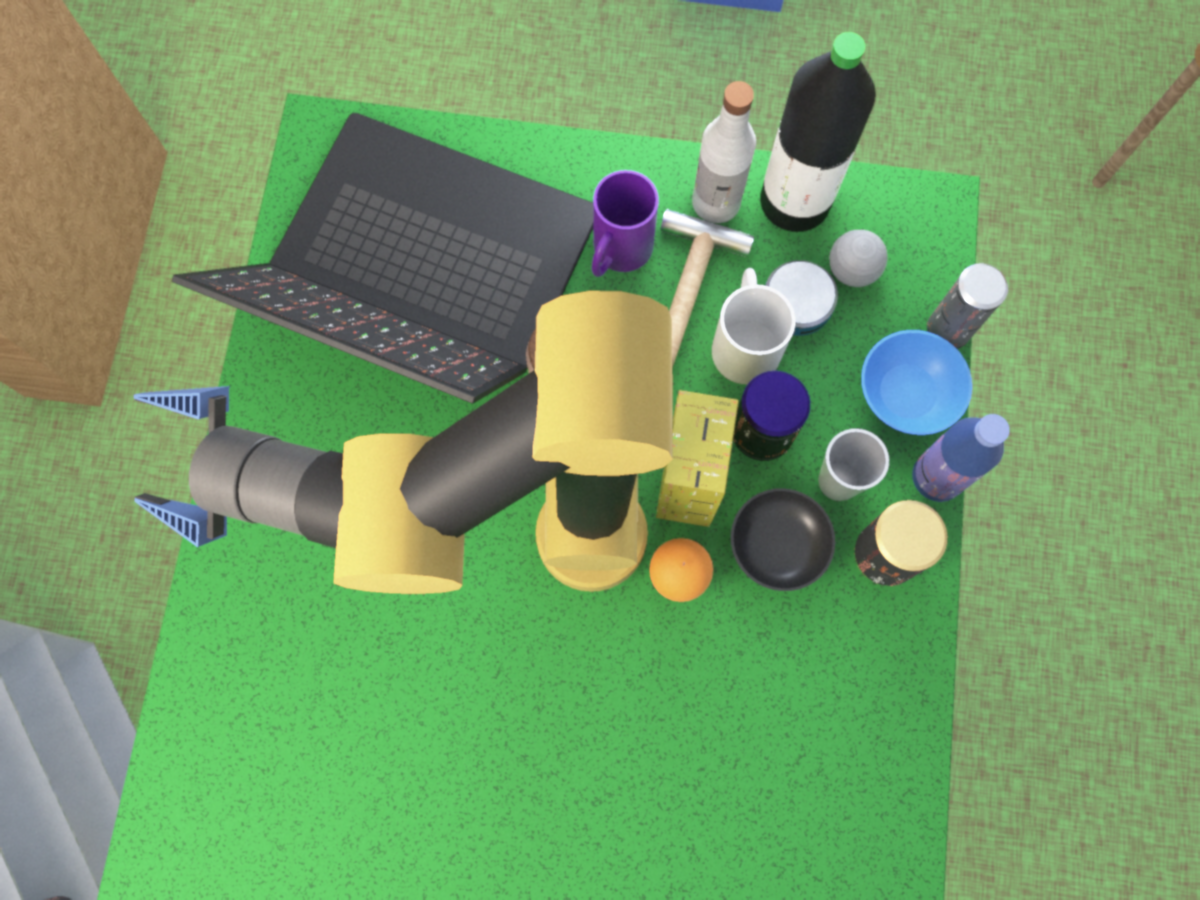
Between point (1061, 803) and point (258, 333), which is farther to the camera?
point (1061, 803)

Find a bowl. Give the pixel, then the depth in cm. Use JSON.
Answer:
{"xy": [783, 539], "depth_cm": 128.9}

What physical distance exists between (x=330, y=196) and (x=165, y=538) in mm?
1066

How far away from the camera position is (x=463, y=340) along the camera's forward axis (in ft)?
4.408

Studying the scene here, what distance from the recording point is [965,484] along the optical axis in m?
1.226

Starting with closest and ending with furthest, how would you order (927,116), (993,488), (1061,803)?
(1061,803) → (993,488) → (927,116)

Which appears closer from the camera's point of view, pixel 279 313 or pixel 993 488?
pixel 279 313

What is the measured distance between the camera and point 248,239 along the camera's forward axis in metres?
2.369

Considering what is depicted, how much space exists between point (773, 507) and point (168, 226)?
1626 millimetres

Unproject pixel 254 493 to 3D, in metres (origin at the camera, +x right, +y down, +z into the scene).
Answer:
(-0.261, 0.033, 0.864)

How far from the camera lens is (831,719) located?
4.069 ft

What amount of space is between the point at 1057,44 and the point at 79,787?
2.424 meters

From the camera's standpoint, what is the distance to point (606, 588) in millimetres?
1268

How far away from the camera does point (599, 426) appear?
2.387 ft

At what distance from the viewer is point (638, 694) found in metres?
1.247

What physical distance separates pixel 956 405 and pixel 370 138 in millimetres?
776

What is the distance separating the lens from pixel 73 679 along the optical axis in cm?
212.1

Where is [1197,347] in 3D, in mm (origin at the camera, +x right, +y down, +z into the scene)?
(1207, -207, 2312)
